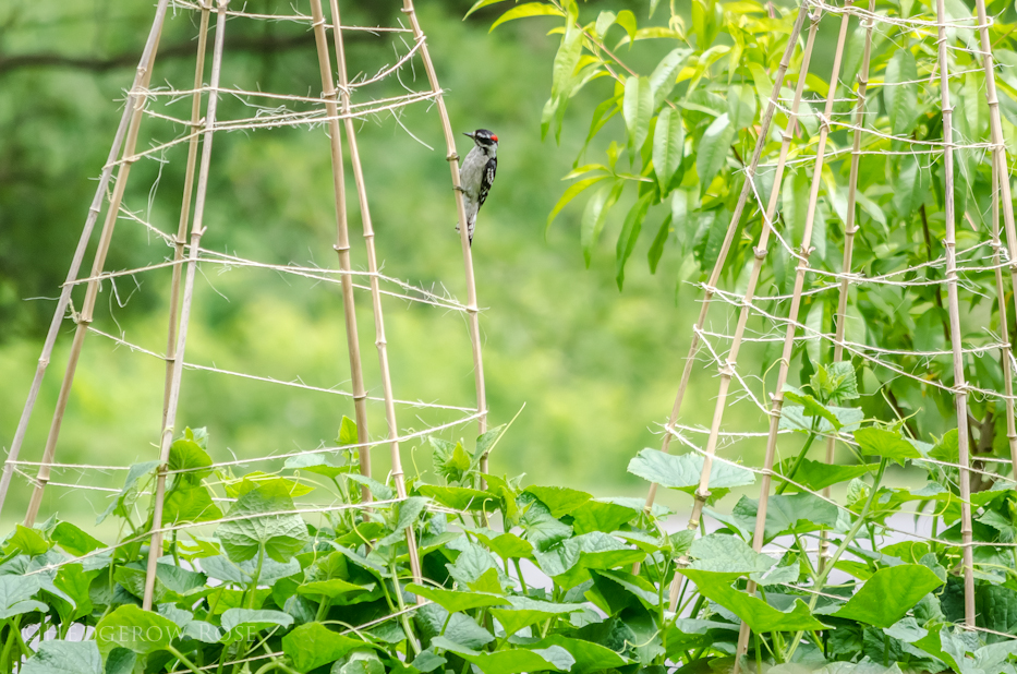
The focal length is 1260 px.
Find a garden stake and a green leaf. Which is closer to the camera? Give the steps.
Garden stake: at (747, 303), depth ≈ 161.9 cm
Green leaf: at (751, 604), depth ≈ 145.3 cm
Compare the depths: 145.3 < 161.9
Answer: green leaf
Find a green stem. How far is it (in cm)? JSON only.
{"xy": [840, 549], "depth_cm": 157.9}
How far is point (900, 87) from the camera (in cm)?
197.5
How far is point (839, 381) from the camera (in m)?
1.629
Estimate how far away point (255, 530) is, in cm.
153.1
